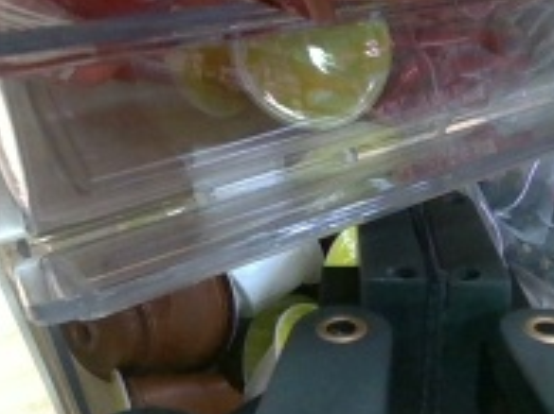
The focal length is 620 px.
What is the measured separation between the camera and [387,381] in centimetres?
6.8

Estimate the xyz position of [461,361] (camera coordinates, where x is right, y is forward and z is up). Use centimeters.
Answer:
(2.7, 8.6, -2.3)

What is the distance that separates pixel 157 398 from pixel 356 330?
0.095 metres

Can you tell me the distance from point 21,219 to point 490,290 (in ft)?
0.302

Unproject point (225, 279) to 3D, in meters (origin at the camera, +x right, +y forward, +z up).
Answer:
(-0.015, 0.187, -0.022)

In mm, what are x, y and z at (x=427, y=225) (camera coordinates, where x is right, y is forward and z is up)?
(25, 99, -3)

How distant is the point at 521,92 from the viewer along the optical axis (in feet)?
0.608

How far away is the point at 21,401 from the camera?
24.5 cm

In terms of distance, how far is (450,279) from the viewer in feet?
0.279

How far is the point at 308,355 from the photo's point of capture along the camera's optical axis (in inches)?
2.90

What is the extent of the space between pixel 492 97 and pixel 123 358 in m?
0.129

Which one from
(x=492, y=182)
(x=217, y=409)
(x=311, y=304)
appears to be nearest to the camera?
(x=217, y=409)

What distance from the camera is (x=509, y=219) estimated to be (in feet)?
0.765

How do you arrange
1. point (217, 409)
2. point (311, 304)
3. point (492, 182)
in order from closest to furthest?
point (217, 409)
point (311, 304)
point (492, 182)

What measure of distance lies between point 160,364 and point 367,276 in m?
0.104

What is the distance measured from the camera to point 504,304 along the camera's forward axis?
8.4cm

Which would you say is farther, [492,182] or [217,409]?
[492,182]

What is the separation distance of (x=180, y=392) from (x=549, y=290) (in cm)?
14.3

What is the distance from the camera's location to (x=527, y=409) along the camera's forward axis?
6.4 cm

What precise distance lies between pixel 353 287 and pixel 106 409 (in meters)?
0.102

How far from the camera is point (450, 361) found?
0.283 ft

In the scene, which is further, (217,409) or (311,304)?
(311,304)
